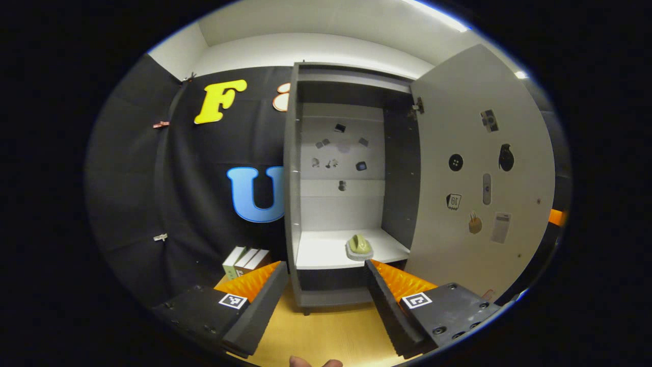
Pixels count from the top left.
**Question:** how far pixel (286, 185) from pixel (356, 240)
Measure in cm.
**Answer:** about 30.6 cm

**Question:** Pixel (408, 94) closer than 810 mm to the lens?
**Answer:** yes

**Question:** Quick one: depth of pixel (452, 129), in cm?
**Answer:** about 26.9 cm

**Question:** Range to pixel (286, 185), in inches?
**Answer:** about 13.9 in

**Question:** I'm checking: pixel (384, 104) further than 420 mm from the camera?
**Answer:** yes

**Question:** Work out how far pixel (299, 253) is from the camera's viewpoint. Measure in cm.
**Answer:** about 46.4 cm

